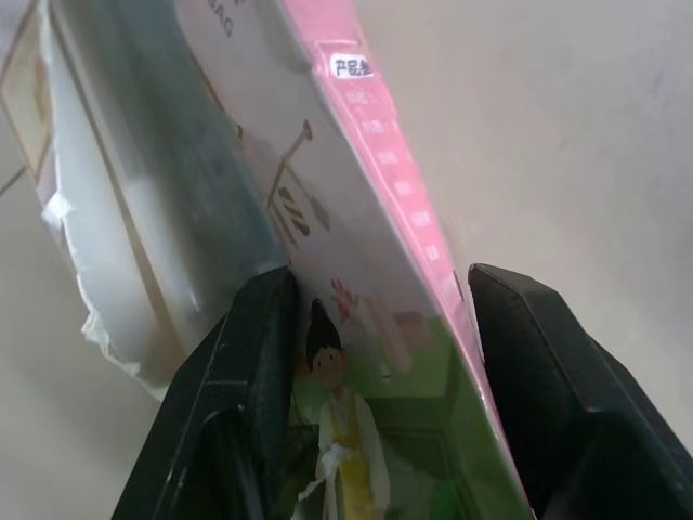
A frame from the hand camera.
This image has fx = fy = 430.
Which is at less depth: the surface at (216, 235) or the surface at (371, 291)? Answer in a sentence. The surface at (371, 291) is in front.
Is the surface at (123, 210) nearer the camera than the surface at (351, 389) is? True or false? false
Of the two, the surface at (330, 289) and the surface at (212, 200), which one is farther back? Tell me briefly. The surface at (212, 200), I'd say.
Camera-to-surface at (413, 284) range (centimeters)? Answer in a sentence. I'd say 6.3 cm.
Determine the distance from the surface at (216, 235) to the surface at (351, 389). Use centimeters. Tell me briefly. roughly 5.0 cm
